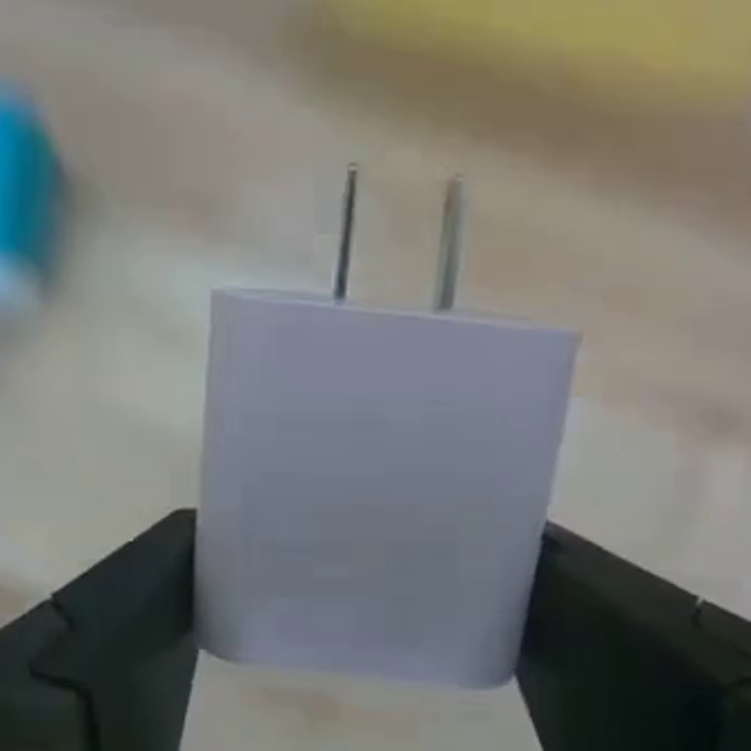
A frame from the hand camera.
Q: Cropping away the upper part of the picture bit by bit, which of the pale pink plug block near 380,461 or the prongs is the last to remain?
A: The pale pink plug block.
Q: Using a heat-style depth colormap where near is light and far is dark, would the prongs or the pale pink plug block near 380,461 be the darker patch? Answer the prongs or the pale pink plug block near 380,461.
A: The prongs.
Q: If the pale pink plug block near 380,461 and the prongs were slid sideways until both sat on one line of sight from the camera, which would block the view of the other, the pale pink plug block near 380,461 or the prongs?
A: The pale pink plug block.
